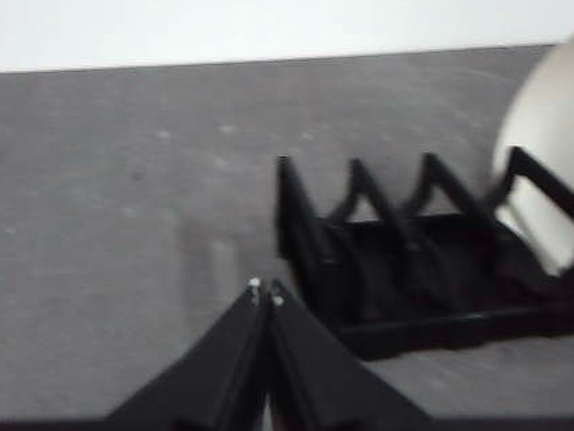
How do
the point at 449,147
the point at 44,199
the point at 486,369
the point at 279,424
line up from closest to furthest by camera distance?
the point at 279,424, the point at 486,369, the point at 44,199, the point at 449,147

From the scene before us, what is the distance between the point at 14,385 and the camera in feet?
1.130

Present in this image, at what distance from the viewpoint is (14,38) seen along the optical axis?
28.10 inches

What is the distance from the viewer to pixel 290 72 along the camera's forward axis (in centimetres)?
75.2

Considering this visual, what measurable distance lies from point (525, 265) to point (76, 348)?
11.32 inches

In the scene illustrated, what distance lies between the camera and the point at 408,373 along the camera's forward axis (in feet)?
1.191

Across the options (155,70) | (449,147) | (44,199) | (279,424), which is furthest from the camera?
(155,70)

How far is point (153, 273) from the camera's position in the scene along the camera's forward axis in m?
0.428

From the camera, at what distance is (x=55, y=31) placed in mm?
720

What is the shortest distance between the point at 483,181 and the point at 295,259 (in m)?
0.218

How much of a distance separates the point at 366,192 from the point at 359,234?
5.1 cm

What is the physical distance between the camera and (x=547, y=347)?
38.5cm

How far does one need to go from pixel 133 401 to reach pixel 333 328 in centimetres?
27.3

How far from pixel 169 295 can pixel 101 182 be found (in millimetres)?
163

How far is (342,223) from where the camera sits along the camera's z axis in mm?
439

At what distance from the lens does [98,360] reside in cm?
36.1

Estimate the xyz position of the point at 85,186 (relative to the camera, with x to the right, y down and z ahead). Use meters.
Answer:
(-0.172, -0.024, 0.520)

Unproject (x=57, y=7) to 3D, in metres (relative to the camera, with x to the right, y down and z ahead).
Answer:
(-0.269, -0.244, 0.705)

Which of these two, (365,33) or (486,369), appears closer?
(486,369)

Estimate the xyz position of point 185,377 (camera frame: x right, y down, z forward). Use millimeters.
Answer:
(-15, 23, 90)

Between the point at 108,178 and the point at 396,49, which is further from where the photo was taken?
the point at 396,49

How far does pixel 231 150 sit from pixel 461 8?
0.422 m

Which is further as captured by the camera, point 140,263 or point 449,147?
point 449,147
